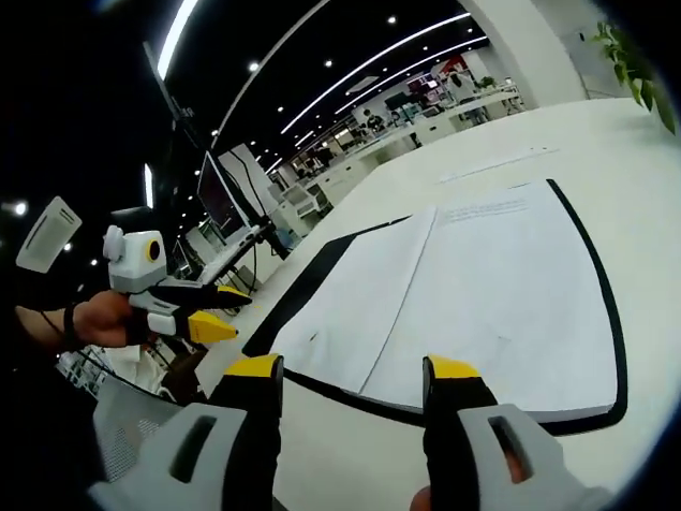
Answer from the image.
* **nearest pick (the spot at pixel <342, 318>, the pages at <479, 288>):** the pages at <479, 288>
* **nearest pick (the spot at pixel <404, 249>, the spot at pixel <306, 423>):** the spot at pixel <306, 423>
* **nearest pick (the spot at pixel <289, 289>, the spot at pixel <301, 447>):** the spot at pixel <301, 447>
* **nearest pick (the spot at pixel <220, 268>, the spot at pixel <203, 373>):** the spot at pixel <203, 373>
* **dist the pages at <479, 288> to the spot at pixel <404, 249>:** 0.142 m
